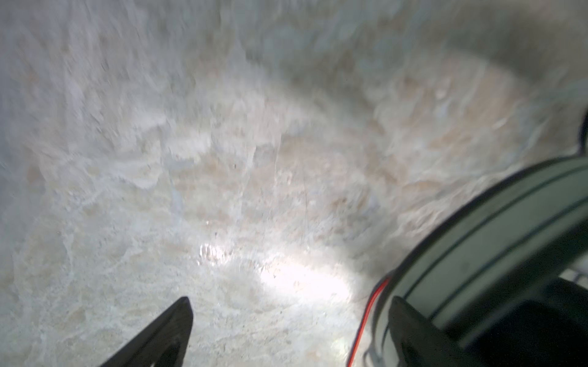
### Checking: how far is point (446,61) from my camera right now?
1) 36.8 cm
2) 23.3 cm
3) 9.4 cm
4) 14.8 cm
4) 14.8 cm

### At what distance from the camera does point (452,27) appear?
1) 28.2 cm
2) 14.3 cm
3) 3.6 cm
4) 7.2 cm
2) 14.3 cm

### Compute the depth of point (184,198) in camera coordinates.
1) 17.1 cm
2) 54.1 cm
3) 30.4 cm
1) 17.1 cm

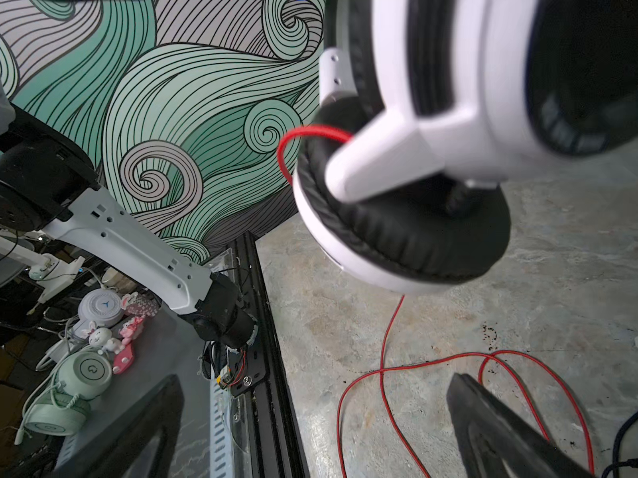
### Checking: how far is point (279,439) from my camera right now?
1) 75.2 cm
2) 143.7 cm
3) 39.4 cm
3) 39.4 cm

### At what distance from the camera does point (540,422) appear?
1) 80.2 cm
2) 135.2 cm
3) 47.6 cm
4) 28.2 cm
4) 28.2 cm

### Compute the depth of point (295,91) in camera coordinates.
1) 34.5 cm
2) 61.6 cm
2) 61.6 cm

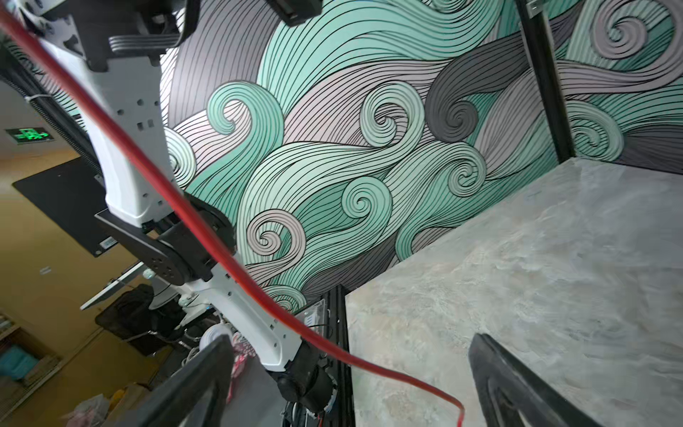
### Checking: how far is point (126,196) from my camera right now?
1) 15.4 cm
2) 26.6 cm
2) 26.6 cm

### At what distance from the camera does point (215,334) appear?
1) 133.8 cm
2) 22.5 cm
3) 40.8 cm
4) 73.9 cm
4) 73.9 cm

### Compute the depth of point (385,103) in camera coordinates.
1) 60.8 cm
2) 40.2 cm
1) 60.8 cm

